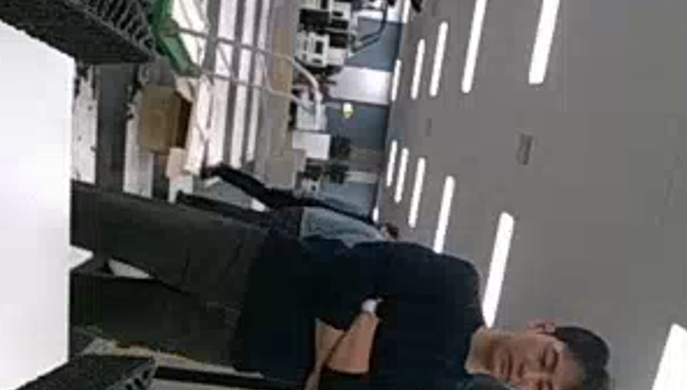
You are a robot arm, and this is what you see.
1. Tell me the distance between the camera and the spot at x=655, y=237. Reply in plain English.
251 centimeters.
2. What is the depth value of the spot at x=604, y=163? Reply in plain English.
Around 310 centimeters.
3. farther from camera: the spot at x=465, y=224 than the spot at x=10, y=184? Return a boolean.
True
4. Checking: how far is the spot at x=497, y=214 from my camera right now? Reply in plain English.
About 487 centimeters.
